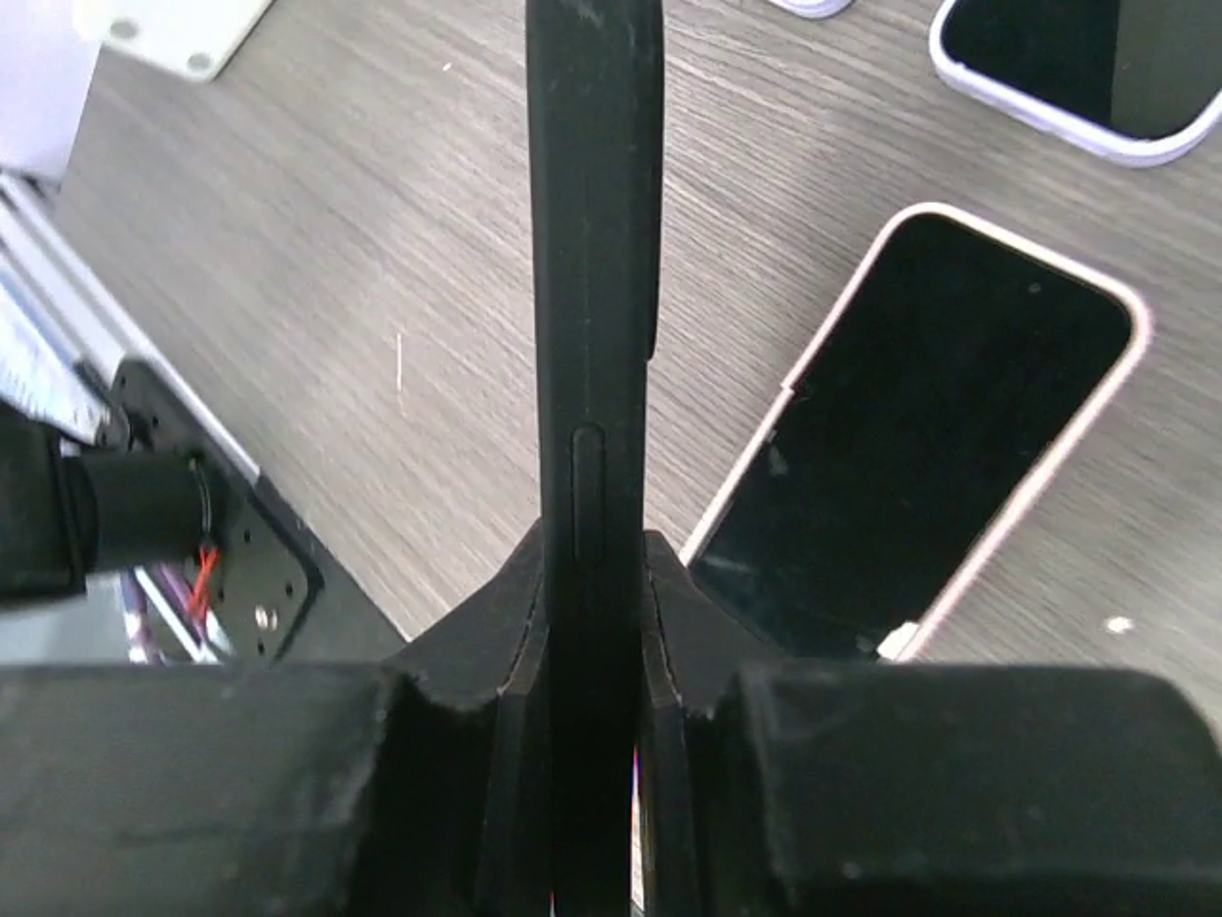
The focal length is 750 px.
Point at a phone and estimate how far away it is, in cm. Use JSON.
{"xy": [969, 354], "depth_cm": 20.6}
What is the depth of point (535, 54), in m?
0.07
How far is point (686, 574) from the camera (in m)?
0.11
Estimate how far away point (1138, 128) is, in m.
0.18
